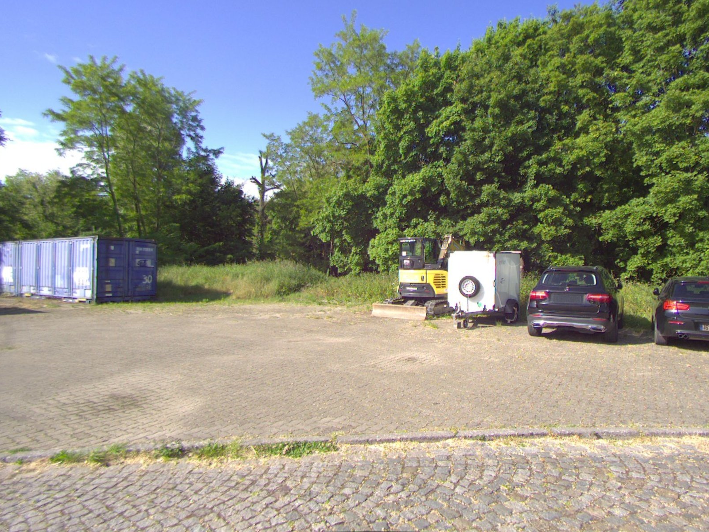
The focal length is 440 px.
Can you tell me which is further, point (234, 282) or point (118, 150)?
point (118, 150)

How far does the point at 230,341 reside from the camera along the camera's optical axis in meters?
9.00

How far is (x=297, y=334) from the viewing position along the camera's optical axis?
33.1 ft

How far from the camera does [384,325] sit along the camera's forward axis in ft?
36.6

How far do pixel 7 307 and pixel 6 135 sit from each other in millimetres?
22375

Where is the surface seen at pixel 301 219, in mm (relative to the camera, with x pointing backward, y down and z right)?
(-32416, -3297, -3820)

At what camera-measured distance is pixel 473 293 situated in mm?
11933

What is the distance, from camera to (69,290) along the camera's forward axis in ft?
61.3

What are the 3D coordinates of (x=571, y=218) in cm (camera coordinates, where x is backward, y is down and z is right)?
(-2162, -231, 1104)

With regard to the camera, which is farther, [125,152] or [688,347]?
[125,152]

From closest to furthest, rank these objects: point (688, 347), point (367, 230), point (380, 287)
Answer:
1. point (688, 347)
2. point (380, 287)
3. point (367, 230)

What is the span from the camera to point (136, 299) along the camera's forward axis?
58.8 ft

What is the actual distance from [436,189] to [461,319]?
17.6 metres

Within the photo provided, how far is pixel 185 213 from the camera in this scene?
34360 mm

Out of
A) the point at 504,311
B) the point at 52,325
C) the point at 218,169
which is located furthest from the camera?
the point at 218,169

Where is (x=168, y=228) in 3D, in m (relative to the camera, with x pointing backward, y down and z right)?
(-35.28, -2.88, -14.59)

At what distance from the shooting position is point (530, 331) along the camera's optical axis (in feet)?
32.9

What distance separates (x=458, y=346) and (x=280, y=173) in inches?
1134

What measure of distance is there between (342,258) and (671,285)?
22.6 meters

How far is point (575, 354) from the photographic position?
7.57 metres

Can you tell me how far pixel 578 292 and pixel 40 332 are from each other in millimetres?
11515

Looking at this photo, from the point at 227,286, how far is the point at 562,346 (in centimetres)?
1642

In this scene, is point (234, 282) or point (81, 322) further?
point (234, 282)
